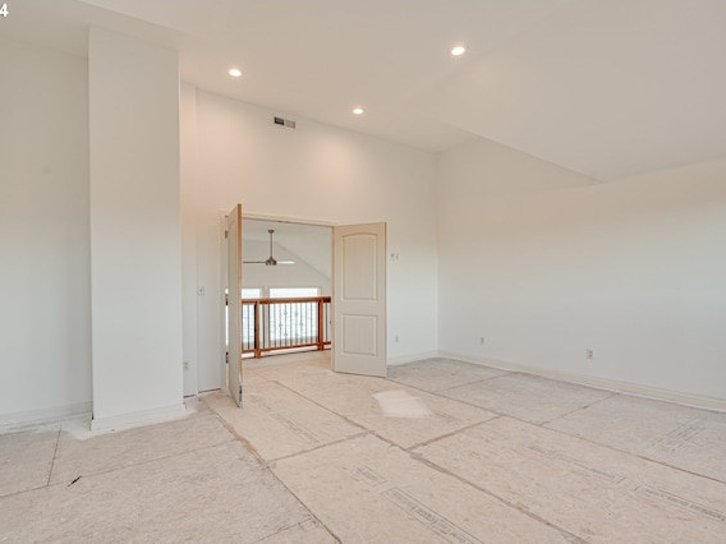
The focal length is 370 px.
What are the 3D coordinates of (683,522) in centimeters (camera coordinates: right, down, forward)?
(173, 136, 202)

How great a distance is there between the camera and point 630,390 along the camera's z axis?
4.39 m

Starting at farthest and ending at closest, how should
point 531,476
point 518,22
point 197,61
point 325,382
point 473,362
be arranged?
1. point 473,362
2. point 325,382
3. point 197,61
4. point 518,22
5. point 531,476

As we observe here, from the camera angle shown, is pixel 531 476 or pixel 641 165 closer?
pixel 531 476

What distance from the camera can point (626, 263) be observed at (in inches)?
176

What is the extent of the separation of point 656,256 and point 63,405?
251 inches

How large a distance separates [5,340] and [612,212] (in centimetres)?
652

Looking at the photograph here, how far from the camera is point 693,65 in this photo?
2.95 meters

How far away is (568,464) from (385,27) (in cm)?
366

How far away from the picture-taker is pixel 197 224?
4342mm

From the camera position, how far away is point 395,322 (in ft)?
20.0

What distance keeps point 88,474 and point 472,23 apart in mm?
4409

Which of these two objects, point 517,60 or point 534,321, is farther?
point 534,321

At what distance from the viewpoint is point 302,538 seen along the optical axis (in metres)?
1.87

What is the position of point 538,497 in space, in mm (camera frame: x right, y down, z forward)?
(1059, 1362, 2250)

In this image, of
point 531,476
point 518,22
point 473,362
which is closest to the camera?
point 531,476

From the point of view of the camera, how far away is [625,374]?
445cm

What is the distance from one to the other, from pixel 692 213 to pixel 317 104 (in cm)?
444

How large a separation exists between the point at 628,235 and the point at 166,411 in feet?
17.7

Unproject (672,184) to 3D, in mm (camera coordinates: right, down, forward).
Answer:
(3398, -960, 4108)

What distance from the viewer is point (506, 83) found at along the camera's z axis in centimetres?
374

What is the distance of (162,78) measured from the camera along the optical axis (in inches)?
139

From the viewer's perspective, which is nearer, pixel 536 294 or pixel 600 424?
pixel 600 424
